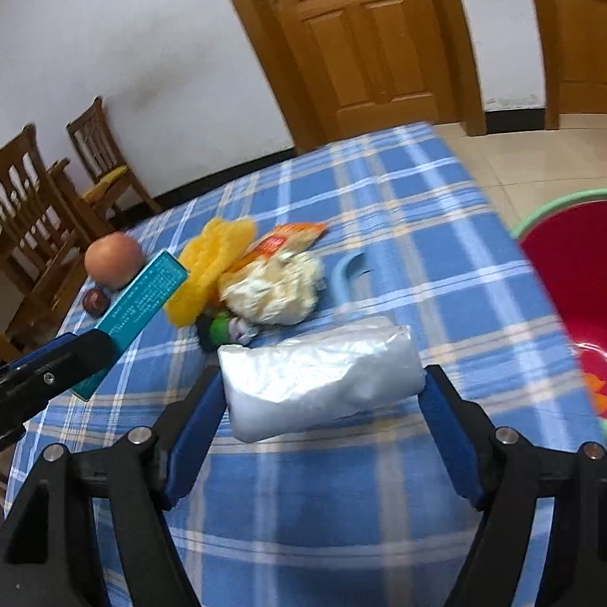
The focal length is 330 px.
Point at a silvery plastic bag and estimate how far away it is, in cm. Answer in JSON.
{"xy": [321, 377], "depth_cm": 10.3}
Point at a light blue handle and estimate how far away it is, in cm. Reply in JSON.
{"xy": [348, 275], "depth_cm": 23.4}
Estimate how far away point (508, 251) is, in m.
0.20
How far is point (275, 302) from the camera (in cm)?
19.8
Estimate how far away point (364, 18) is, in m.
1.22
